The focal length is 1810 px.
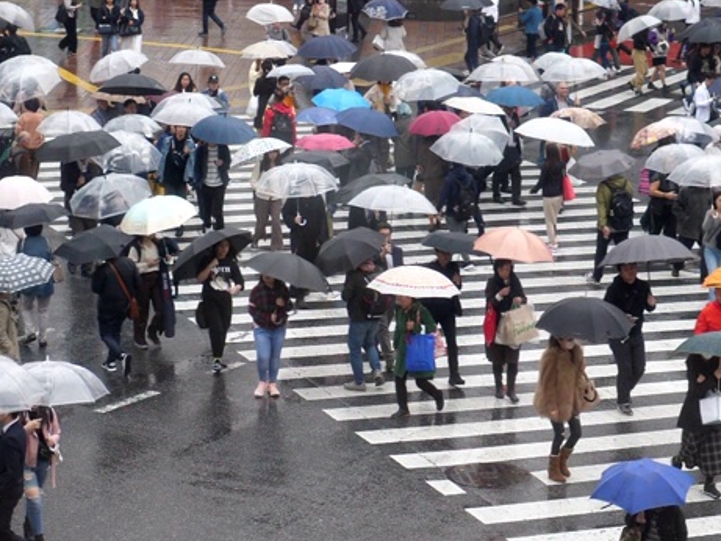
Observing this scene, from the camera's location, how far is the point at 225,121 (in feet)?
76.3

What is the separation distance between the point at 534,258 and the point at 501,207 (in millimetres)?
8686

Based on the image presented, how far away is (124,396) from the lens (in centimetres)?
1829

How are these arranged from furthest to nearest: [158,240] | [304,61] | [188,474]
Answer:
1. [304,61]
2. [158,240]
3. [188,474]

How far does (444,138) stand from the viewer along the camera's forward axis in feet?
74.7

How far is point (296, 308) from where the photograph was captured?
21720 mm

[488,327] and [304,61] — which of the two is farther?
[304,61]

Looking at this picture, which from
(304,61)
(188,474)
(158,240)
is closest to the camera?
(188,474)

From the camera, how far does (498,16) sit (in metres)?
38.7

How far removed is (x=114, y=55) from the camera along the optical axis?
28121 millimetres

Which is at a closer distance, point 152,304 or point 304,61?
point 152,304

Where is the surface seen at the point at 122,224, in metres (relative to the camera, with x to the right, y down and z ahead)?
(-2.59, -0.50, 19.66)

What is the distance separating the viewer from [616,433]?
1760 centimetres

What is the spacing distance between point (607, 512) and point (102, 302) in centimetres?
607

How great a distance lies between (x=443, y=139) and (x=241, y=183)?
6.33 metres

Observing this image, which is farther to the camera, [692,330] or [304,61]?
[304,61]

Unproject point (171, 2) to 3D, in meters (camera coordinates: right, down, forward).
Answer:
(-4.51, -6.39, 43.02)

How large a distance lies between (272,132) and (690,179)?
6357 mm

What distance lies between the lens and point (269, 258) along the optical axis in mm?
17799

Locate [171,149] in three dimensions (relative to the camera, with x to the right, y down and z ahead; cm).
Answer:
(-249, -159, 2373)

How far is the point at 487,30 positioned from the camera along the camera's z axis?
116ft

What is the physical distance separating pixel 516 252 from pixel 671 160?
5590 mm

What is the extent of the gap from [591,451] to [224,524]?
3.93m
